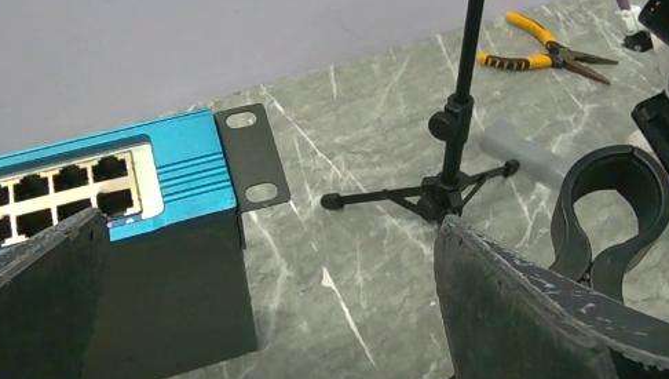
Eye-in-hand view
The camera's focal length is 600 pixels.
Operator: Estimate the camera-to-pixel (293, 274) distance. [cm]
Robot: 52.9 cm.
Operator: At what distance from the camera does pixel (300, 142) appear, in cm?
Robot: 64.2 cm.
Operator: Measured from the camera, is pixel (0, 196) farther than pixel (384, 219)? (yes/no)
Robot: No.
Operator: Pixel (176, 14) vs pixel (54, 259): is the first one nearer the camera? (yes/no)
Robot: No.
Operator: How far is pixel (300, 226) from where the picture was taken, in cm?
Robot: 56.5 cm.
